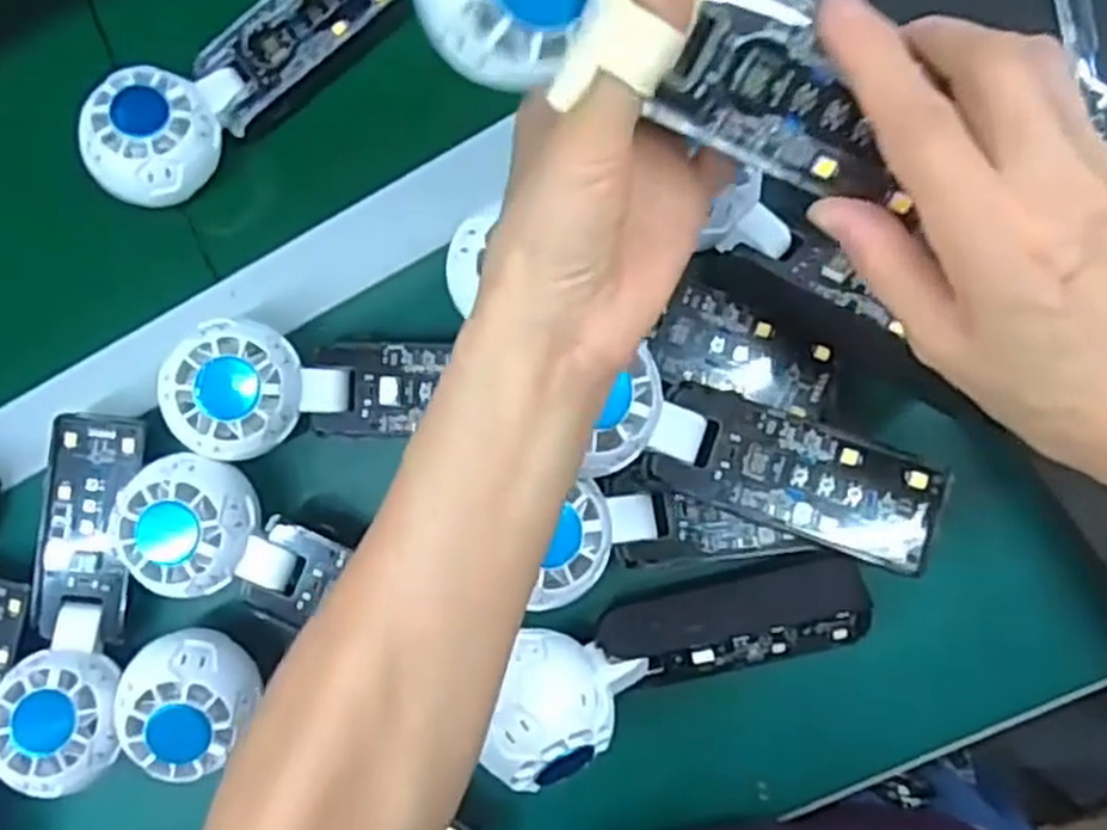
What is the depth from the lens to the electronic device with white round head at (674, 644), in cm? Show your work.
Edges: (480, 756), (861, 574)
Physical size parallel to the image plane ≈ 17.2 cm
Size in the image = sqrt((861 - 480)^2 + (756 - 574)^2) = 422 px
Focal length ≈ 910 px
Distance from the camera = focal length * physical size / size in the image = 910 * 17.2 / 422 = 37.1 cm
